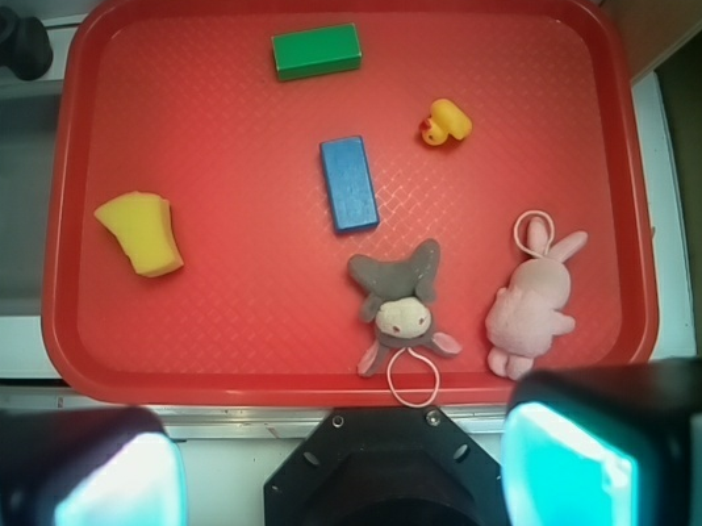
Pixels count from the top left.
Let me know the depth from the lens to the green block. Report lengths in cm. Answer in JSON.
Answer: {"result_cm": 32.4}
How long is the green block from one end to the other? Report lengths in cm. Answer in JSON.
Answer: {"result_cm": 6.5}
